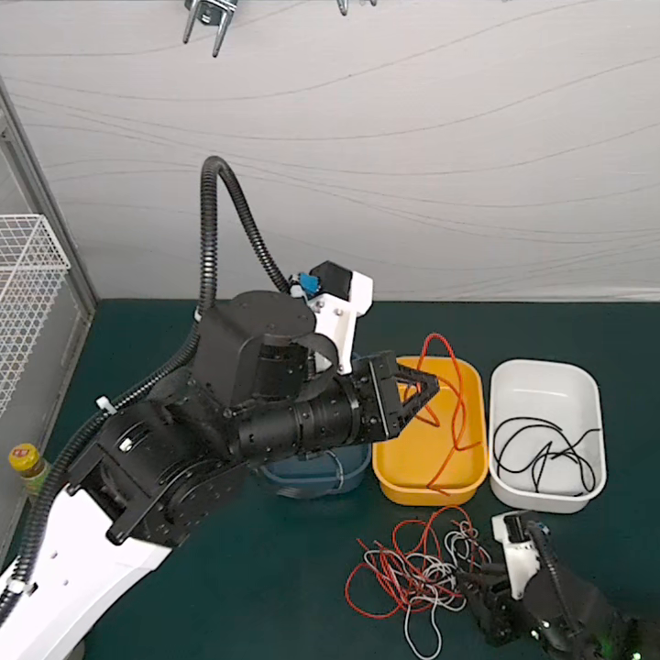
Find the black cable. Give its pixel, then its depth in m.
(578, 457), 1.023 m
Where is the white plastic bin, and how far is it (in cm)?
(547, 432), 106.7 cm
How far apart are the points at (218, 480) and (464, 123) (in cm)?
75.4
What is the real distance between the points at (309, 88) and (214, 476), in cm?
70.6
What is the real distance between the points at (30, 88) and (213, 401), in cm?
76.8
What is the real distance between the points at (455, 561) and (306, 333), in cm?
57.9
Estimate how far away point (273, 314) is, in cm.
43.6
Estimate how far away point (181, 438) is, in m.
0.419
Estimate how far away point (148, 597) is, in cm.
42.5
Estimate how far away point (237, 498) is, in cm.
41.6
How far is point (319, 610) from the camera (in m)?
0.868
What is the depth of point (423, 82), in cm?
93.1
